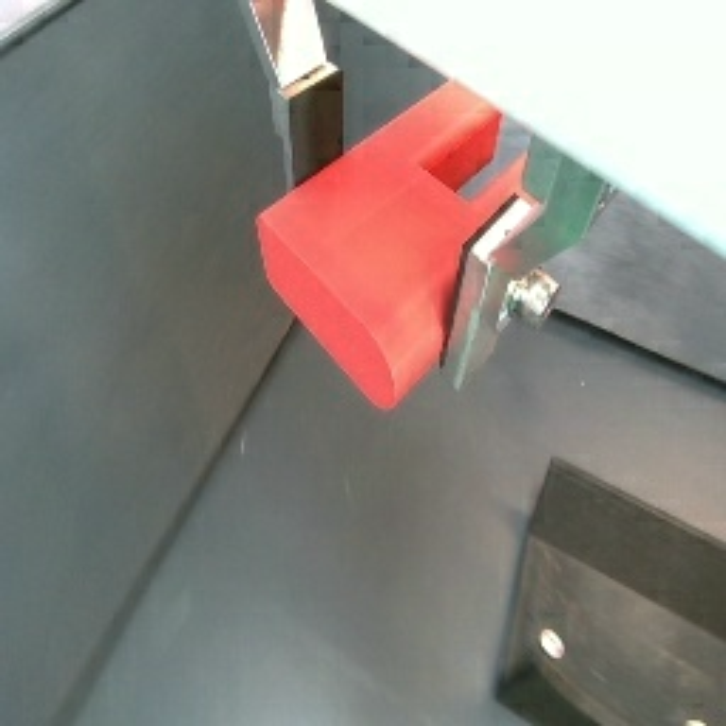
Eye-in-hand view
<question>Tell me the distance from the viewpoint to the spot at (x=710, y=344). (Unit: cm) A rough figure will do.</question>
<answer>33</answer>
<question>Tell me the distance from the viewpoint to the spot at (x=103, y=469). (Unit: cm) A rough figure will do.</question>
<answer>26</answer>
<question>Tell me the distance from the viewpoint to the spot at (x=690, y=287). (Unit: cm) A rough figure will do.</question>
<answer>33</answer>
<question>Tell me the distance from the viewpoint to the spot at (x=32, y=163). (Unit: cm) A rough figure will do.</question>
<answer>25</answer>
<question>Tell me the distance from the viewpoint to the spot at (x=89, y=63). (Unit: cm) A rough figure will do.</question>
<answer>27</answer>
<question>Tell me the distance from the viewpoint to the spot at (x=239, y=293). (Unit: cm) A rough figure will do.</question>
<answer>33</answer>
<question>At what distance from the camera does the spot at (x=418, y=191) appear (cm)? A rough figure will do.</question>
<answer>16</answer>
